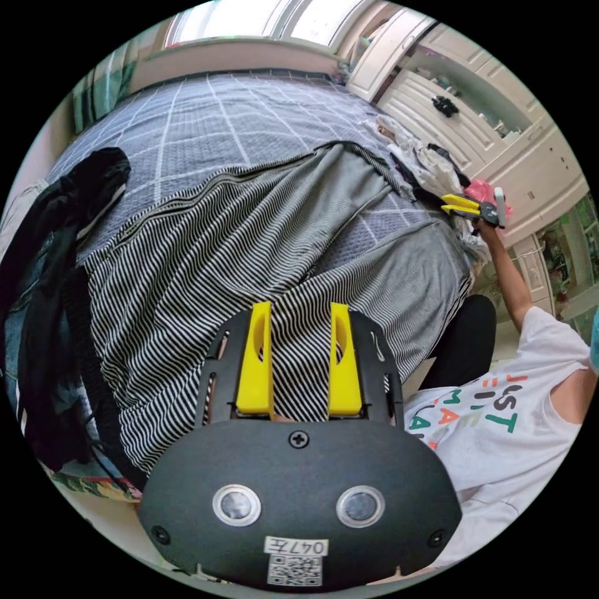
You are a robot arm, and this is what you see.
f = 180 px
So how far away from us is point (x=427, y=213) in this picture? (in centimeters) Somewhere near 40.5 cm.
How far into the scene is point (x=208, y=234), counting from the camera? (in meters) Roughly 0.172 m from the viewpoint.
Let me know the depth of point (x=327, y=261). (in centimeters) It's 23.6 cm away.
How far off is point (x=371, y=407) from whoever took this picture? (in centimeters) Around 6.1 cm.
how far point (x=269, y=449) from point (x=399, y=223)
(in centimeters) Somewhere around 43.3 cm.
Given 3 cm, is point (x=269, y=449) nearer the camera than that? No
